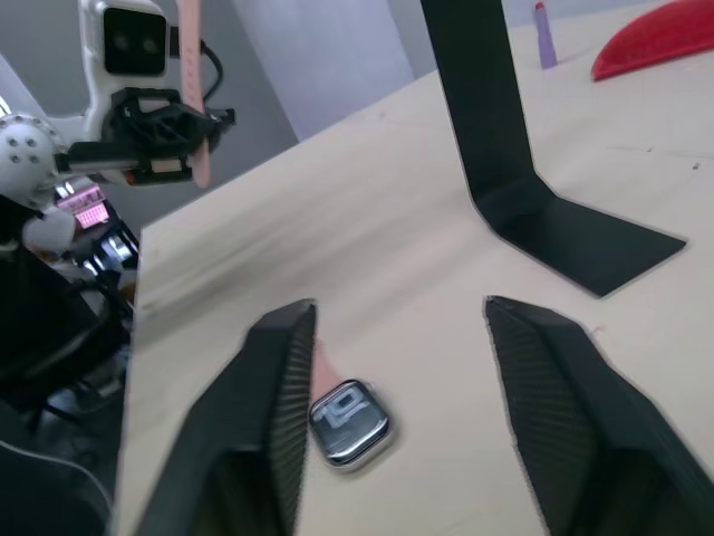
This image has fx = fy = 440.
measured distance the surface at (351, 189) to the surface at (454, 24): 0.244 m
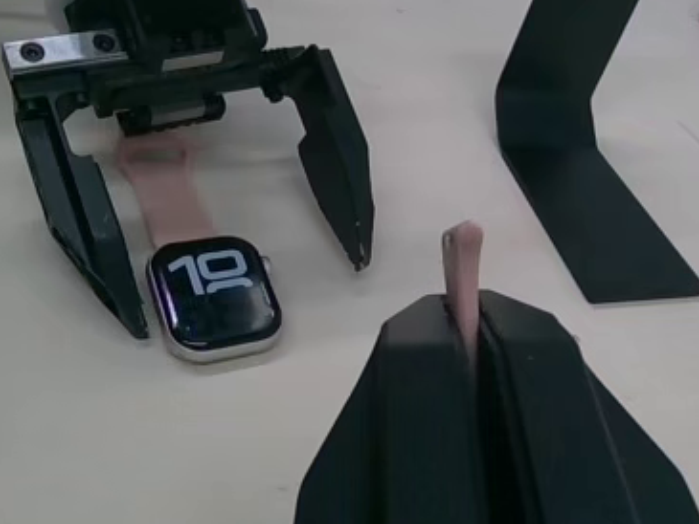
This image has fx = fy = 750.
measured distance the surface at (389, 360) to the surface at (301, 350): 0.151 m
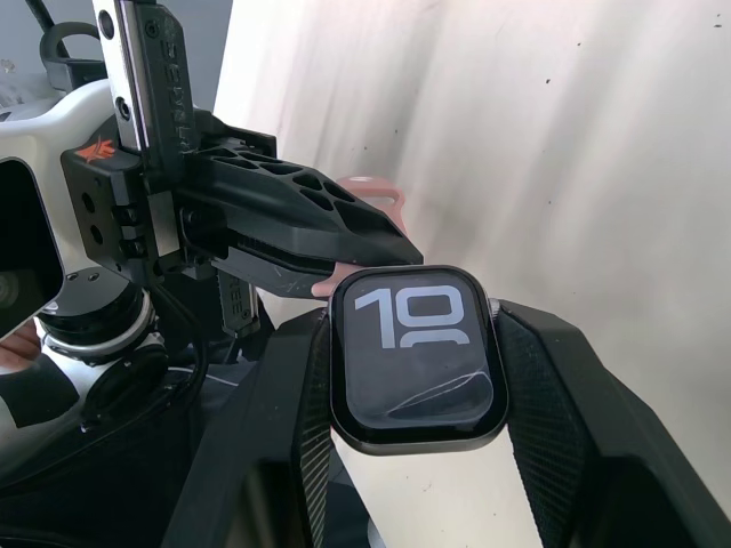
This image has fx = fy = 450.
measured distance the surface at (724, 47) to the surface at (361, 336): 0.112 m
